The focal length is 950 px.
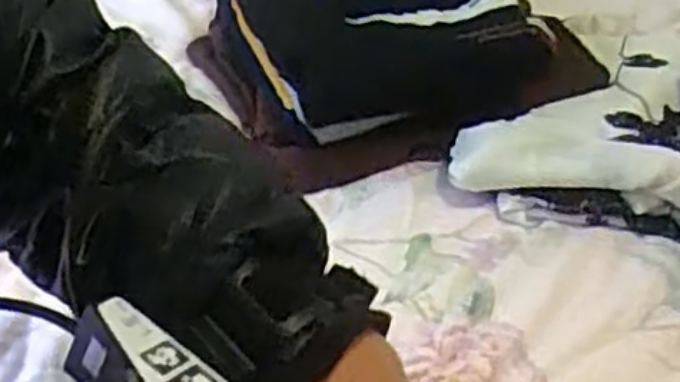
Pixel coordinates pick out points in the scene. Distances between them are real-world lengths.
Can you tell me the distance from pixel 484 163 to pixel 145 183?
35.9cm

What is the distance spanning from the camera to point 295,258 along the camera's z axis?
35.7 centimetres

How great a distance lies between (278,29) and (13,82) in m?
0.384

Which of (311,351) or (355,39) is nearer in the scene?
(311,351)

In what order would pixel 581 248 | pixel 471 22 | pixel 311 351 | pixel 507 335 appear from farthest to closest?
pixel 471 22 → pixel 581 248 → pixel 507 335 → pixel 311 351

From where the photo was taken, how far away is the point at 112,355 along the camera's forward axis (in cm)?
31.9

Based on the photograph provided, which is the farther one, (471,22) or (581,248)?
(471,22)

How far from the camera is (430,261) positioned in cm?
63.0

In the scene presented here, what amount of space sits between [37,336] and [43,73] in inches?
9.89

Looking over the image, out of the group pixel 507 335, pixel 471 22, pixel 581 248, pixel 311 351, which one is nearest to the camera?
pixel 311 351

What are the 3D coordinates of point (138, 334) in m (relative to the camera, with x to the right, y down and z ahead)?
(-0.069, 0.049, 0.326)

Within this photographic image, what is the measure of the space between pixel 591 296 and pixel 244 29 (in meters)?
0.323

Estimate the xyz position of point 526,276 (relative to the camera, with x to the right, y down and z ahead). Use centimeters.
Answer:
(12.3, 5.6, 62.4)

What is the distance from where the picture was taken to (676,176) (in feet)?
2.159

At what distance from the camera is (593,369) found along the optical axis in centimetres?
56.1

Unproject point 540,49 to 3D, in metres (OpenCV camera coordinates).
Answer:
(0.159, -0.113, 0.747)

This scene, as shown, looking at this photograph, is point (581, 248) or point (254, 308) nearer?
point (254, 308)

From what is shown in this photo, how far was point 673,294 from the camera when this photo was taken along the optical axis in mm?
620

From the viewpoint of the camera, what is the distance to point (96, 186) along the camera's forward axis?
359mm

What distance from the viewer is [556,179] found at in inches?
26.37

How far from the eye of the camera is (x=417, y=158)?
0.732m

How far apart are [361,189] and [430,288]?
11.4 cm

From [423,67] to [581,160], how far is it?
14.2cm
